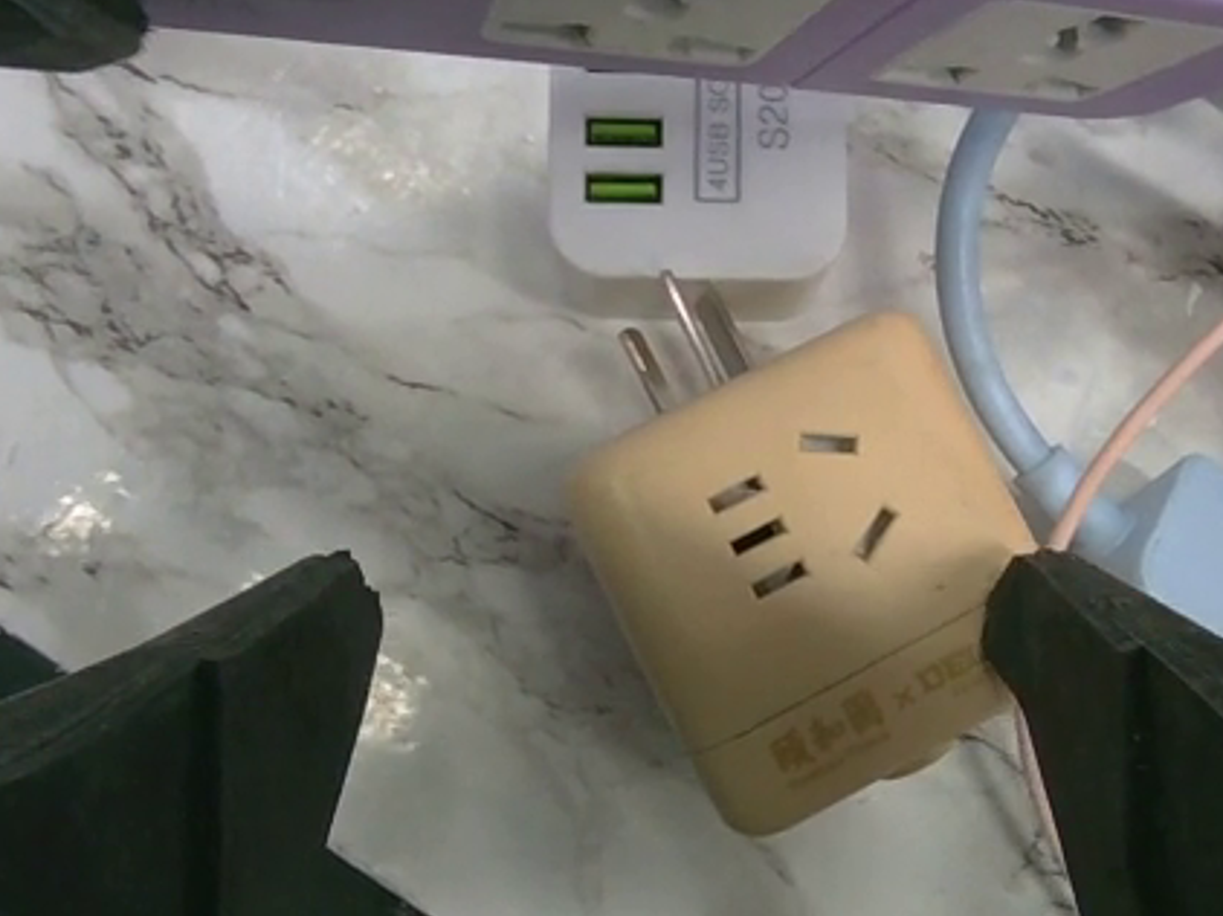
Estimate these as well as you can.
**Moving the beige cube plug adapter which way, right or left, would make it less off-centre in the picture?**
left

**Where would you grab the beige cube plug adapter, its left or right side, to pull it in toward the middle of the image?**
left

